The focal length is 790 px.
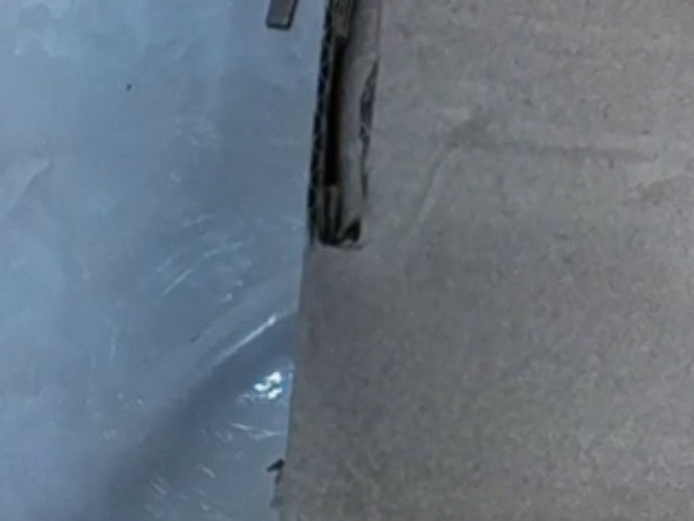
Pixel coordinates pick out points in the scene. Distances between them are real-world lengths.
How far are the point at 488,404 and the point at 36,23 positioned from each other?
0.377 feet

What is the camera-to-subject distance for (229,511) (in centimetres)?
12.4

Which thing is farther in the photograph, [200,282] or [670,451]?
[200,282]

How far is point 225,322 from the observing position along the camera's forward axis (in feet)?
0.425

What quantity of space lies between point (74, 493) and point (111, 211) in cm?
5.0

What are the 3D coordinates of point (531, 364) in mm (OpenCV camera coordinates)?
(20, 11, 82)

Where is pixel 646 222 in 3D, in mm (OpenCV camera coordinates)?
(33, -4, 82)

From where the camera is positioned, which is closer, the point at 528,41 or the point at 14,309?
the point at 528,41

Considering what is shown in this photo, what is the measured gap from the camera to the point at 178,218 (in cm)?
13.3

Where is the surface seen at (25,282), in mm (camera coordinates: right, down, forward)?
(-57, 5, 132)

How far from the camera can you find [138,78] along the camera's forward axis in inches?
5.44

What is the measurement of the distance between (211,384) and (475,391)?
0.059 m

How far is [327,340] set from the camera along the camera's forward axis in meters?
0.083

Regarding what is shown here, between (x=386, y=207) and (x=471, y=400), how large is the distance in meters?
0.023

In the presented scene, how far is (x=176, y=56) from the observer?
0.139 m

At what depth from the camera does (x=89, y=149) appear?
0.136m

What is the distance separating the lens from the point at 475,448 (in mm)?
81

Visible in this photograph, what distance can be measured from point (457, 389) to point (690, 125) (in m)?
0.040

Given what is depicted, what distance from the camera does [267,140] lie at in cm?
13.5

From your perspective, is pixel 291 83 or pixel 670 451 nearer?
pixel 670 451

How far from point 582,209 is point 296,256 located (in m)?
0.059
